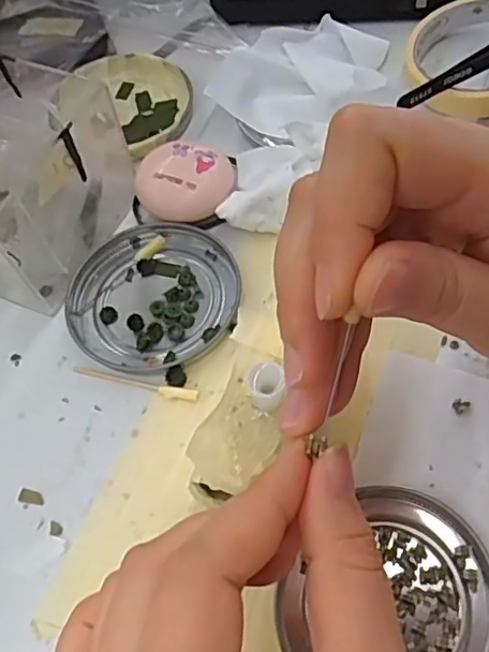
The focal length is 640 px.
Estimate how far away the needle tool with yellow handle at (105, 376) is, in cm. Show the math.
Edges: (74, 371), (199, 393)
Real size ~ 5.6 cm
Apparent size = sqrt((199 - 74)**2 + (393 - 371)**2) = 127 px
Depth = focal length * real size / apparent size = 640 * 5.6 / 127 = 28.2 cm
